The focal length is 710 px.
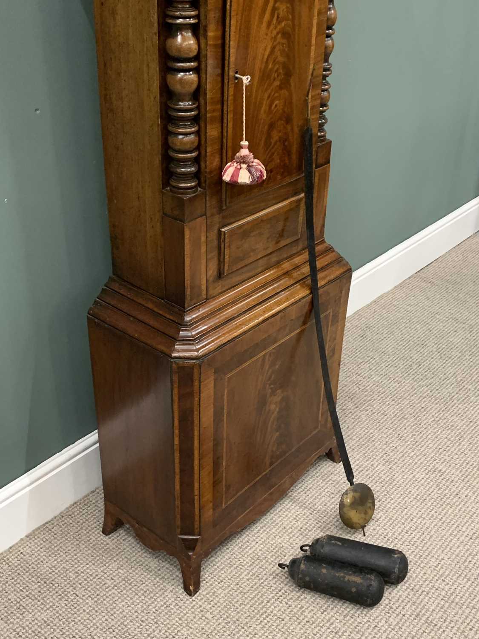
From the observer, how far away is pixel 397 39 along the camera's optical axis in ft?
6.75

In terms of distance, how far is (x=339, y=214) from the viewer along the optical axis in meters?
2.16

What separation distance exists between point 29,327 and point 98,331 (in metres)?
0.17

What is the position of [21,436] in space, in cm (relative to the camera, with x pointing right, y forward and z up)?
(-46, 148, -25)

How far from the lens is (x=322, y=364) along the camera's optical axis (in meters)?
1.49

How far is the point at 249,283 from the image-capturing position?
4.41 feet

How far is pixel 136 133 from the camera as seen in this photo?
114 centimetres

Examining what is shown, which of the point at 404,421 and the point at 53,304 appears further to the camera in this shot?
the point at 404,421

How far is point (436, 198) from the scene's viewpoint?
2660mm

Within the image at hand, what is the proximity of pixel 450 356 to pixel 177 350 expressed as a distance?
4.13ft

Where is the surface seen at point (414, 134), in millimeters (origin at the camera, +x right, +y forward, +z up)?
(582, 2352, 613)

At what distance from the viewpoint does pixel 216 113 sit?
111 cm

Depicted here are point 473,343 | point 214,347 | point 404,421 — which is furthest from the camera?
point 473,343

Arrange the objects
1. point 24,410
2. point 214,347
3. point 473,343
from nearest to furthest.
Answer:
point 214,347, point 24,410, point 473,343

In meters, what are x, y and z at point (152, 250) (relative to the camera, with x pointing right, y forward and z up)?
(-0.15, 1.22, 0.12)

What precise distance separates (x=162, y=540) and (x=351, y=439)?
2.07ft

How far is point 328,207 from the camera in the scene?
209 cm

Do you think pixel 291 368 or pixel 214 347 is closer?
pixel 214 347

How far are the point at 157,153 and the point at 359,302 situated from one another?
1.43 meters

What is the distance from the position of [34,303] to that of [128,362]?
238mm

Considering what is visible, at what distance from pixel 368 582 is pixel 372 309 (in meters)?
1.21

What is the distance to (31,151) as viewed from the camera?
125 centimetres

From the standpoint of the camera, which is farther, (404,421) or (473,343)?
(473,343)
